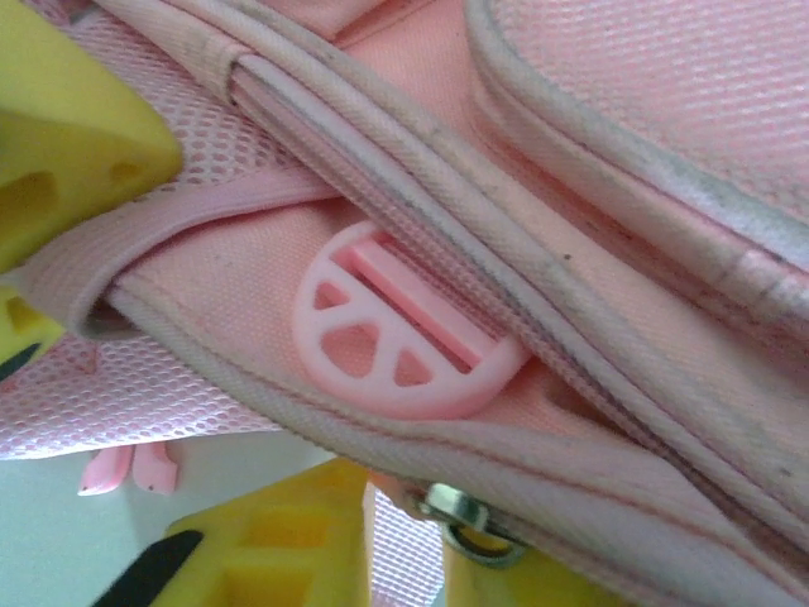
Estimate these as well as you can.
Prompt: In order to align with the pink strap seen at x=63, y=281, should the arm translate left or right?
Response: left

